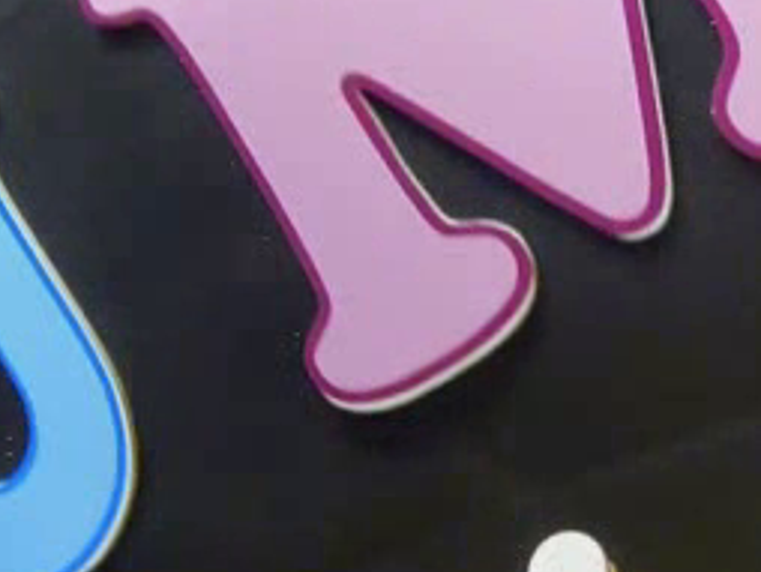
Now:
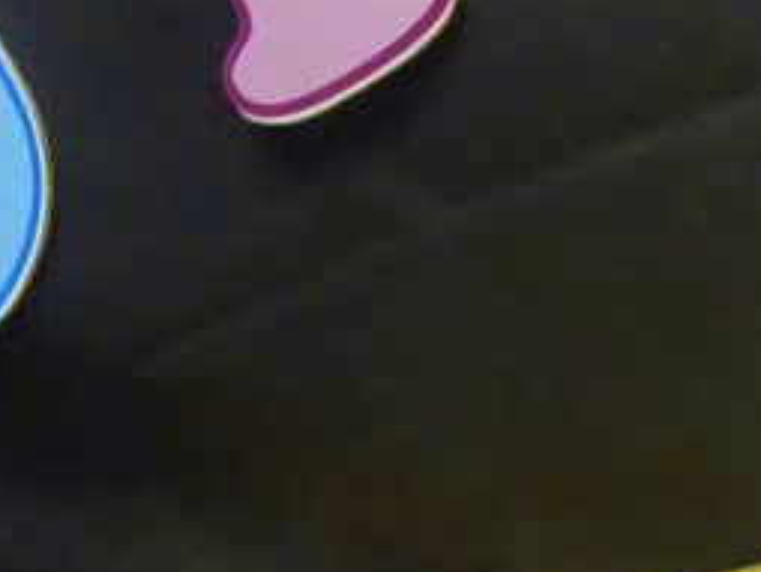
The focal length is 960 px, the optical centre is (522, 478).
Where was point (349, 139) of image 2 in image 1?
[436, 421]
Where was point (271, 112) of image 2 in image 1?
[356, 398]
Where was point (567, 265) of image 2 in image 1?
[654, 528]
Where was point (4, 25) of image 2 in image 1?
[73, 274]
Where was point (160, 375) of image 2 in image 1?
out of view
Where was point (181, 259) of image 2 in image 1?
[271, 514]
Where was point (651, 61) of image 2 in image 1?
[730, 334]
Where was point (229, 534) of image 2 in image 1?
out of view
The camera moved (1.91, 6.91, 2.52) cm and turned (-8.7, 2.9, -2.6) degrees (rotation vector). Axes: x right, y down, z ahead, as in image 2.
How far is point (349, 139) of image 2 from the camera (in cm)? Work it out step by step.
Same point in image 1: (436, 421)
Lens distortion: too large to triangulate
Depth ≈ 40.6 cm
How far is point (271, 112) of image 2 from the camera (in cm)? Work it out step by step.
Same point in image 1: (356, 398)
Lens distortion: too large to triangulate
Depth ≈ 40.6 cm
